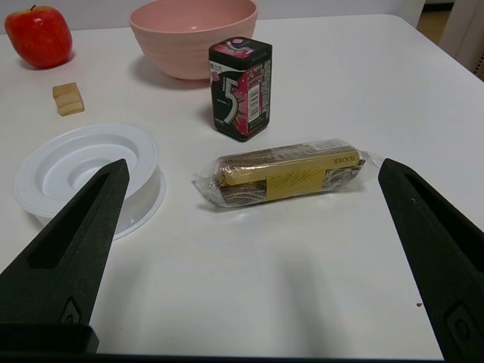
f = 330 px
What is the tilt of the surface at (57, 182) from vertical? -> 79°
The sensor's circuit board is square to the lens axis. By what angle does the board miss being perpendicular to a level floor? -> 43°
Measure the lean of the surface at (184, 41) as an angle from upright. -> 18°
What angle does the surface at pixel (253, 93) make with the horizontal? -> 88°
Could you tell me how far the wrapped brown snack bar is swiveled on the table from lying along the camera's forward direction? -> 87°
